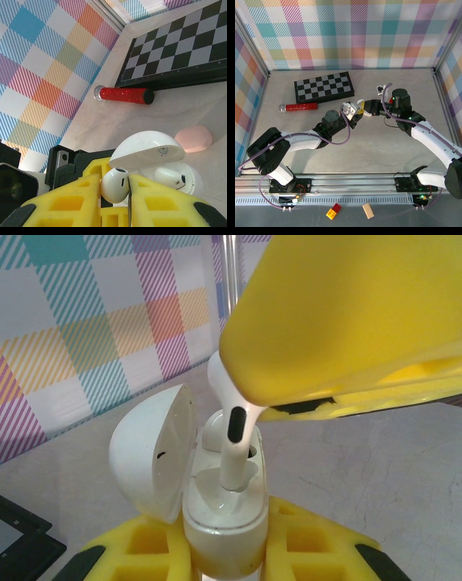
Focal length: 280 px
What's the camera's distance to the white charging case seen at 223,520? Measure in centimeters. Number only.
5.8
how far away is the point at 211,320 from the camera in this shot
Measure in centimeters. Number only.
72.7
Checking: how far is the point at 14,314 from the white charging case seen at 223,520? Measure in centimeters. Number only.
49.8
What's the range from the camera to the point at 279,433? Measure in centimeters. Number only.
44.0
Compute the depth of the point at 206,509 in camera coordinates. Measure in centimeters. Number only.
6.1
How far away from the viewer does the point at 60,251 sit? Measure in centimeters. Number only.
43.4
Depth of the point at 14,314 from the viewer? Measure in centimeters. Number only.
41.2
